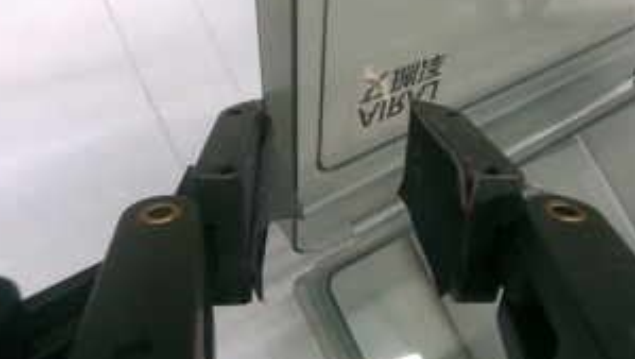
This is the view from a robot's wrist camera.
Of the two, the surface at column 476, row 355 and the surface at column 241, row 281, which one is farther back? The surface at column 476, row 355.
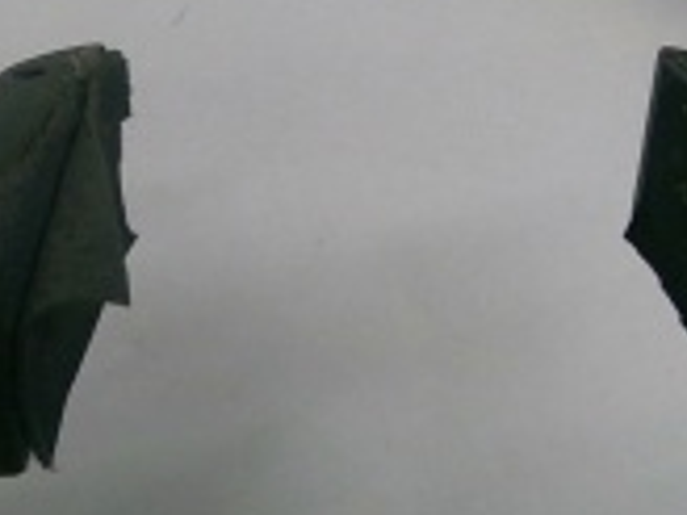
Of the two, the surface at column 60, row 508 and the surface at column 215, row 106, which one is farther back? The surface at column 215, row 106.
